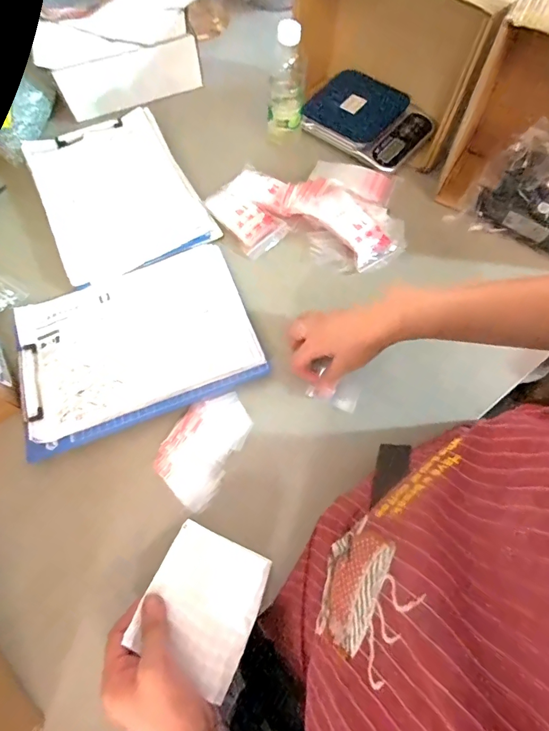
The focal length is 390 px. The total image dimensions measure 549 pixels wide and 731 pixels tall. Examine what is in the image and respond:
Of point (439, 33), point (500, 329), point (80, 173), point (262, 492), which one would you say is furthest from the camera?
point (80, 173)

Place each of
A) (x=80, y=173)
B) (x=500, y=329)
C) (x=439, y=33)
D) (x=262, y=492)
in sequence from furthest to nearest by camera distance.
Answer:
(x=80, y=173), (x=439, y=33), (x=262, y=492), (x=500, y=329)

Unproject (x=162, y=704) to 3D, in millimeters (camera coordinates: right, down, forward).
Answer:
(-91, 275, 317)

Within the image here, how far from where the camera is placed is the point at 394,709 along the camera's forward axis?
0.192m

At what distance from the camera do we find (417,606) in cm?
20.3

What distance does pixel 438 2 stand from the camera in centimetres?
50.0

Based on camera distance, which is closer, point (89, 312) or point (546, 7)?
point (546, 7)

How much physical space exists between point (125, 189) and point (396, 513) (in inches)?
24.95

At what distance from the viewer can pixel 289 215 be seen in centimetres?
59.9

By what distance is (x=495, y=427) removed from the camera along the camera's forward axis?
0.273 meters

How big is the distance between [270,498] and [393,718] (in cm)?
27.3

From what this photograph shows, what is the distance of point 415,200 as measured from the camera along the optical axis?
24.43 inches

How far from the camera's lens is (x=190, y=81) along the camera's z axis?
0.745 m

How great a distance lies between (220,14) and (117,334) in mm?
754

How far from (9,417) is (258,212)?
17.28 inches

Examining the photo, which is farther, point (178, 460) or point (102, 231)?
point (102, 231)

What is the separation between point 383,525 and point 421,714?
0.315 ft

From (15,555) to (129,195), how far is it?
530 mm

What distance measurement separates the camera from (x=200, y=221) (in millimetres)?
602

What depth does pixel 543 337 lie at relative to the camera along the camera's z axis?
377 millimetres

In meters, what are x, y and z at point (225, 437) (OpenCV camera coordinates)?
(-0.060, 0.088, 0.476)

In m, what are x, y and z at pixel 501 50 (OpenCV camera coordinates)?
(0.246, -0.343, 0.425)

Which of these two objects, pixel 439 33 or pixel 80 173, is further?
pixel 80 173
